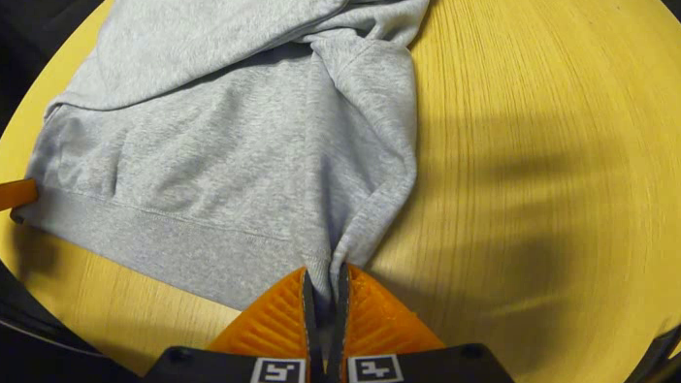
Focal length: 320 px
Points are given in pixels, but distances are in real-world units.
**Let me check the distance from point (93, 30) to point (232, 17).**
15.5 in

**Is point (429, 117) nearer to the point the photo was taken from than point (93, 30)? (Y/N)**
Y

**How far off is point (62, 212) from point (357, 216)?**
9.9 in

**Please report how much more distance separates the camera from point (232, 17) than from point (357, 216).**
1.8 in

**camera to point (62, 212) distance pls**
7.6 in

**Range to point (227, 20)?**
8.3 in

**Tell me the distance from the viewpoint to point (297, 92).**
8.3 in

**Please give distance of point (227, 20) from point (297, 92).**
4.0 in

